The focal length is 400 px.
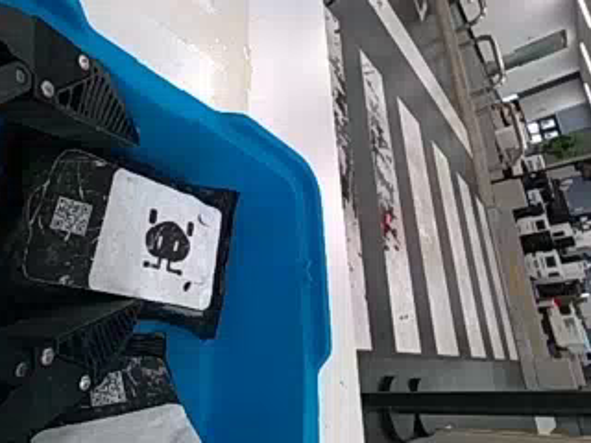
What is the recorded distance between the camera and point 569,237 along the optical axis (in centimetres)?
658.6

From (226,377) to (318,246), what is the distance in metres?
0.094

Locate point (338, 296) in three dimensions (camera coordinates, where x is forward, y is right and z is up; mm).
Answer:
(400, 42, -74)

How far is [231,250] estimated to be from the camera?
0.255 meters

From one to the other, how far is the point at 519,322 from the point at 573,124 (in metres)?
3.399

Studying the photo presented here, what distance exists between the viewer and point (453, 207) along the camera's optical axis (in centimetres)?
430.4

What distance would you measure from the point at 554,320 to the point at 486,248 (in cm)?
252.0

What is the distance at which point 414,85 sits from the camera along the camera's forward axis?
13.872ft

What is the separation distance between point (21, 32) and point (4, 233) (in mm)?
70

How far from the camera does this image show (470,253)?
174.04 inches

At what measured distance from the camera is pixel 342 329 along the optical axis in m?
0.391

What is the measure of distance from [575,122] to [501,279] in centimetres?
309.2

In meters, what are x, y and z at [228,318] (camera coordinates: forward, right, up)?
(0.243, -0.042, -0.059)

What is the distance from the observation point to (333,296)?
390 mm

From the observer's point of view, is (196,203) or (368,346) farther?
(368,346)

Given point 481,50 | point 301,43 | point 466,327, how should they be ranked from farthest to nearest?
1. point 481,50
2. point 466,327
3. point 301,43

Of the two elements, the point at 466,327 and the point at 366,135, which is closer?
the point at 366,135

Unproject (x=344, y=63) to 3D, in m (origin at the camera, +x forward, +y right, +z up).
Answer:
(2.765, 0.331, 1.085)

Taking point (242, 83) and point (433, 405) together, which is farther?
point (433, 405)

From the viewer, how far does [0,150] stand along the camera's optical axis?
0.151 meters

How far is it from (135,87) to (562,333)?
783.5 centimetres

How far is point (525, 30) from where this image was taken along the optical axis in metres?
6.790

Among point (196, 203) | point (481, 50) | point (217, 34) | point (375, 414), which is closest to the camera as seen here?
point (196, 203)
